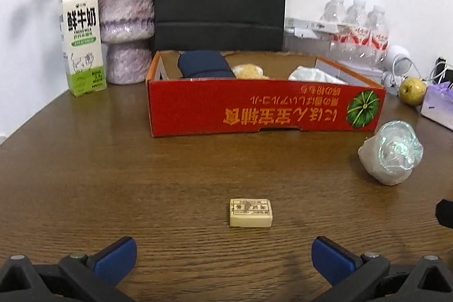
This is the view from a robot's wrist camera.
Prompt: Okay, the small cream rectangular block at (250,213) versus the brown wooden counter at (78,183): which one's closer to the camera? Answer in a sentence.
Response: Of the brown wooden counter at (78,183) and the small cream rectangular block at (250,213), the one nearer the lens is the small cream rectangular block.

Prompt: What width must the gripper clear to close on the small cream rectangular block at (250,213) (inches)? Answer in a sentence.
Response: The small cream rectangular block at (250,213) is roughly 0.9 inches across.

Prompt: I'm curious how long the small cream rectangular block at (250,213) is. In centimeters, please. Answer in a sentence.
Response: The length of the small cream rectangular block at (250,213) is about 3.2 centimeters.

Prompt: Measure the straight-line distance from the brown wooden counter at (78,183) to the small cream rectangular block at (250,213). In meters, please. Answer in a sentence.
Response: The actual distance between the brown wooden counter at (78,183) and the small cream rectangular block at (250,213) is close to 0.170 meters.

